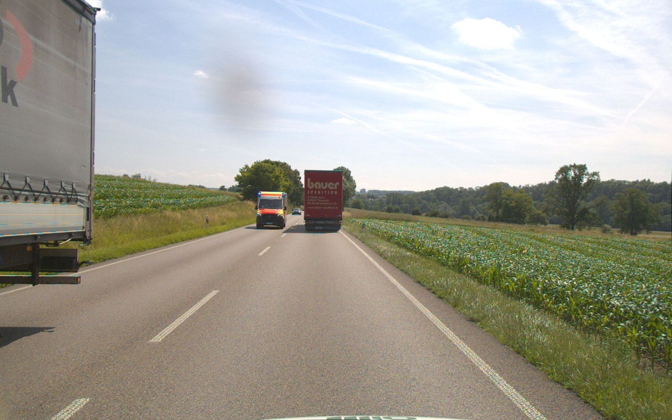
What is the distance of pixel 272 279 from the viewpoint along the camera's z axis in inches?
478

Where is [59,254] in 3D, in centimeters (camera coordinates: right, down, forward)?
(-395, 65, 790)

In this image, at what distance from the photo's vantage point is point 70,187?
6818 mm

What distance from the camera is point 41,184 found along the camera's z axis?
6.12 meters

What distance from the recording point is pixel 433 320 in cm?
782

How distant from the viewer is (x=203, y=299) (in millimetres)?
9442

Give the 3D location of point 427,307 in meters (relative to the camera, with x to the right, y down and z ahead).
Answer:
(1.36, 1.51, 8.89)

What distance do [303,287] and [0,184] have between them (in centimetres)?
631

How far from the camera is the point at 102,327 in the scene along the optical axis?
726 cm

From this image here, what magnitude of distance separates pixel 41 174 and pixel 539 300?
10570 mm

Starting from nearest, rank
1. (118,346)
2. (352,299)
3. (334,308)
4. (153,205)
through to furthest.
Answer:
1. (118,346)
2. (334,308)
3. (352,299)
4. (153,205)

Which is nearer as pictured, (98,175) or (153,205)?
(98,175)

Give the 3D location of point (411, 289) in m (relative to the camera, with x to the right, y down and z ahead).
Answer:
(1.34, 1.52, 10.87)

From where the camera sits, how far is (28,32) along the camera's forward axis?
5872 millimetres

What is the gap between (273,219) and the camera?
42.0m

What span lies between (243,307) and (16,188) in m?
3.90

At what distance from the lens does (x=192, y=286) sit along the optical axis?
11101mm

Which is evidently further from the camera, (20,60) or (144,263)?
(144,263)

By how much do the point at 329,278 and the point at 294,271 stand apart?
170cm

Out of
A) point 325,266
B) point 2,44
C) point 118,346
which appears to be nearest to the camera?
point 2,44

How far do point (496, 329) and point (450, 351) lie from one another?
1308 mm

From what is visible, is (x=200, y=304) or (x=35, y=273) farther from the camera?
(x=200, y=304)

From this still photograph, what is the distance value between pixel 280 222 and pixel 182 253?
2350cm
